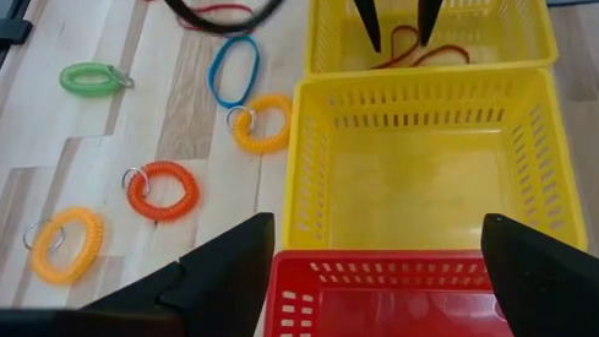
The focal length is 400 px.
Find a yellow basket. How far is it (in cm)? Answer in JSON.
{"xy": [429, 148], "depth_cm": 28.2}
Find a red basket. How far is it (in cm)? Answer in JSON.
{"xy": [382, 316], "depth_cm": 24.0}
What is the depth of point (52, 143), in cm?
33.7
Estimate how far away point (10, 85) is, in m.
0.373
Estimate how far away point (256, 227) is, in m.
0.094
